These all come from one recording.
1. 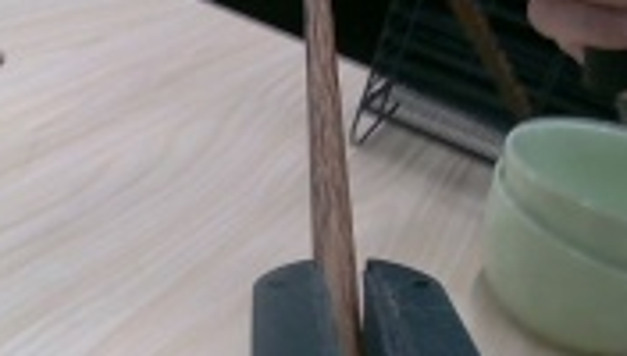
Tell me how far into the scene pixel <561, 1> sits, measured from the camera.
~273 millimeters
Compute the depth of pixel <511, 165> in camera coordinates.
~361 millimeters
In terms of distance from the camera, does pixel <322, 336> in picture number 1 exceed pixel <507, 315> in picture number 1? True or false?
false
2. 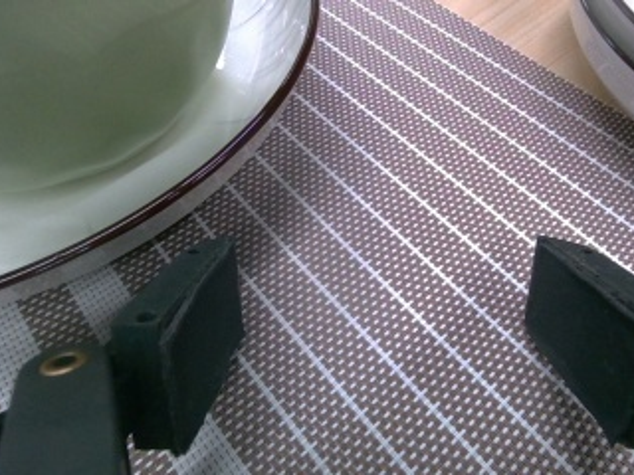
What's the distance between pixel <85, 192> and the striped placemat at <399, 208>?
~90 millimeters
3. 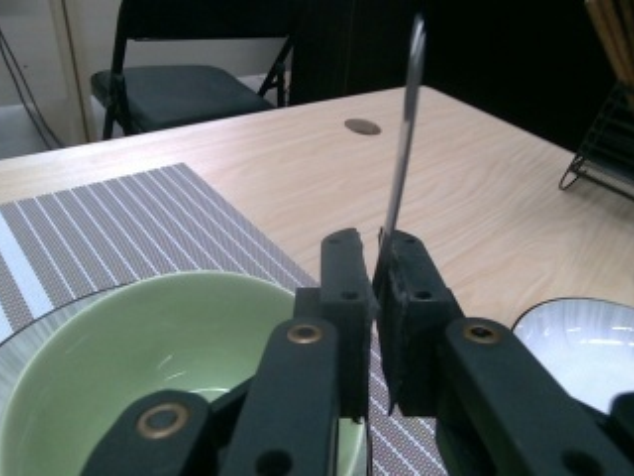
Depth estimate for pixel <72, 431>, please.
~163 millimeters
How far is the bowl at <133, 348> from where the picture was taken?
~191 millimeters
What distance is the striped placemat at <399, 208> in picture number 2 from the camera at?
~120 millimeters
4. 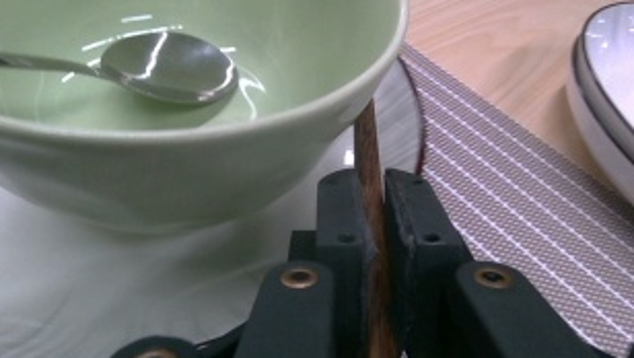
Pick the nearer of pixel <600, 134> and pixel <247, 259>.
pixel <247, 259>
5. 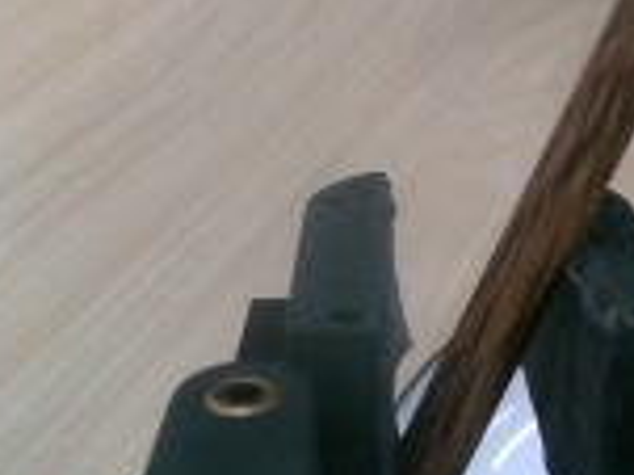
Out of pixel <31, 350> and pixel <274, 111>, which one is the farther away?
pixel <274, 111>
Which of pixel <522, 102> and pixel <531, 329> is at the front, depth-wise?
pixel <531, 329>
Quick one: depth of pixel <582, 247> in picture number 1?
~335 millimeters
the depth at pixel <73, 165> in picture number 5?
~313 millimeters
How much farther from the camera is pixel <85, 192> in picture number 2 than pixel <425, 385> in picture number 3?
54 millimeters
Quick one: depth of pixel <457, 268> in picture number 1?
~423 millimeters
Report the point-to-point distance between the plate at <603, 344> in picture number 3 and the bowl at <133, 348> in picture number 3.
~290 millimeters
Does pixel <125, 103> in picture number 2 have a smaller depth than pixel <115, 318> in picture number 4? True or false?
true
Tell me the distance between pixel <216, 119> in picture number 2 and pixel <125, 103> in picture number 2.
~43 millimeters
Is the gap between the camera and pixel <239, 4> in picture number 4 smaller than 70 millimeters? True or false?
false
